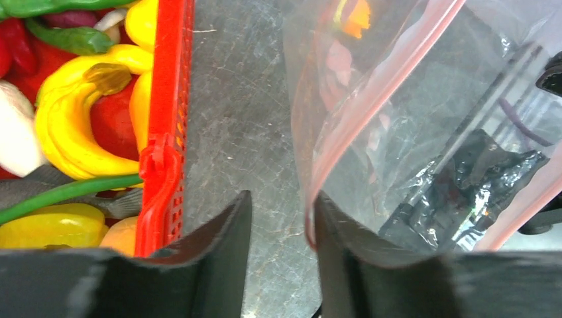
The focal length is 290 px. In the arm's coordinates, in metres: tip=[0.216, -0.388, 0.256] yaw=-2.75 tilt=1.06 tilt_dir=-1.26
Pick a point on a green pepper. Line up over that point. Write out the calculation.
Green pepper: at (83, 41)
Where the gripper would land: (256, 204)
Offset right in the image ≈ -0.193 m
Offset up in the image ≈ 0.172 m
Image right, in the arm's axes = (cos(yaw), sin(yaw)) = (cos(-2.75), sin(-2.75)) = (-0.924, -0.382)
Image up, in the arm's axes = (-sin(yaw), cos(yaw)) = (0.382, -0.924)
Move = offset right × image right + offset up × image up = -0.193 × (-0.924, -0.382) + 0.172 × (0.382, -0.924) = (0.244, -0.085) m
New position = tip + move = (0.216, -0.388) + (0.244, -0.085) = (0.460, -0.473) m
Length of the move = √(0.244² + (-0.085)²) = 0.258 m
Lined up to begin with (within 0.02 m)? 0.258 ≥ 0.02, so no
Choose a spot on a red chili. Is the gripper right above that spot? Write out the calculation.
Red chili: at (22, 66)
Where the gripper would land: (256, 204)
Offset right in the image ≈ -0.283 m
Offset up in the image ≈ 0.161 m
Image right, in the arm's axes = (cos(yaw), sin(yaw)) = (cos(-2.75), sin(-2.75)) = (-0.924, -0.382)
Image up, in the arm's axes = (-sin(yaw), cos(yaw)) = (0.382, -0.924)
Move = offset right × image right + offset up × image up = -0.283 × (-0.924, -0.382) + 0.161 × (0.382, -0.924) = (0.323, -0.041) m
New position = tip + move = (0.216, -0.388) + (0.323, -0.041) = (0.539, -0.429) m
Length of the move = √(0.323² + (-0.041)²) = 0.326 m
Lined up (within 0.02 m)? 0.326 ≥ 0.02, so no
